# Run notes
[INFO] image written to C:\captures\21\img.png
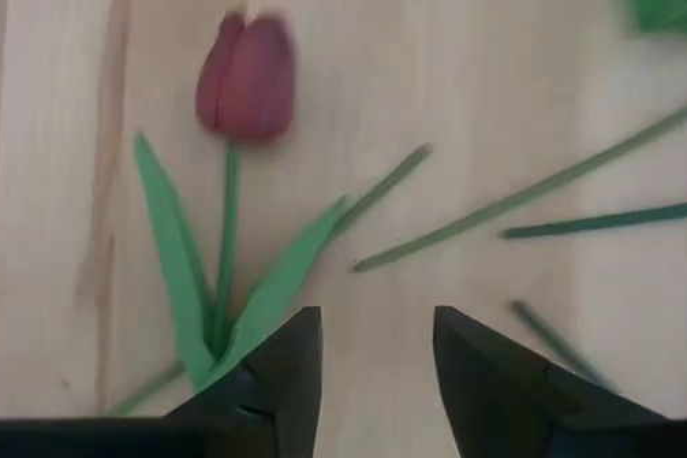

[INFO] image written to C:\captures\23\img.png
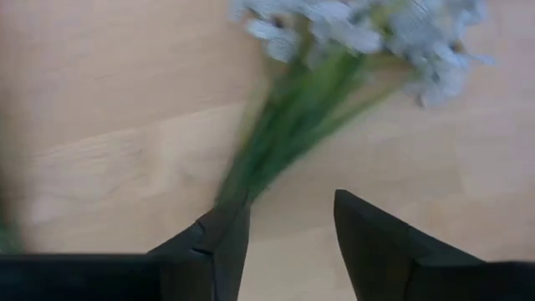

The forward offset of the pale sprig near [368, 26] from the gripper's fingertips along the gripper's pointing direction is 3 inches.
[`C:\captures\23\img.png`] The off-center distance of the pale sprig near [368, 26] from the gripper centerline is 2 inches to the right.
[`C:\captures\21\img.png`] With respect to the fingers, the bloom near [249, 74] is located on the left.
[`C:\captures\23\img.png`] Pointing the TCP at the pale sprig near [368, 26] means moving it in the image up.
